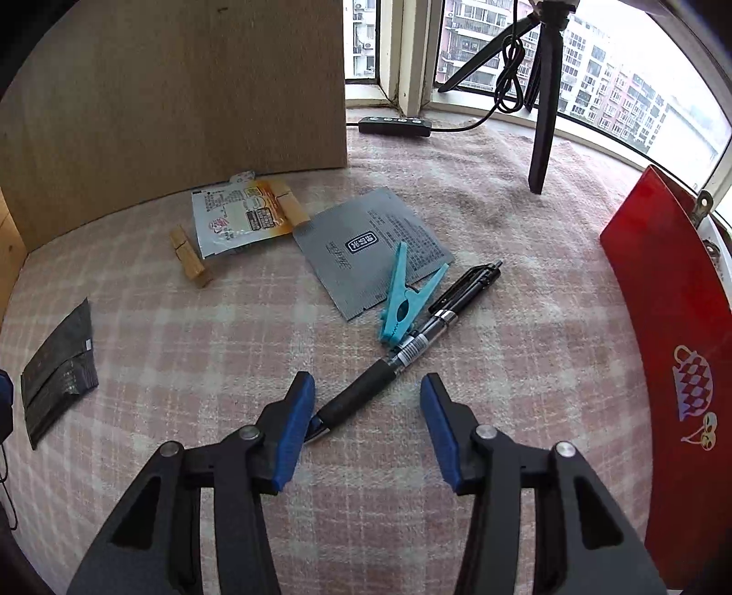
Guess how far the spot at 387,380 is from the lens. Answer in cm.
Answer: 12.0 centimeters.
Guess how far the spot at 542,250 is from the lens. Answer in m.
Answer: 0.168 meters.
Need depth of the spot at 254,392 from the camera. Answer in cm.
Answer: 12.4 centimeters.
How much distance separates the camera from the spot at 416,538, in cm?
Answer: 9.1 centimeters.
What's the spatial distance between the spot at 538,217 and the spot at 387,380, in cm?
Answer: 17.4 centimeters.
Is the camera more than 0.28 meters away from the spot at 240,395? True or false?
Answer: False.
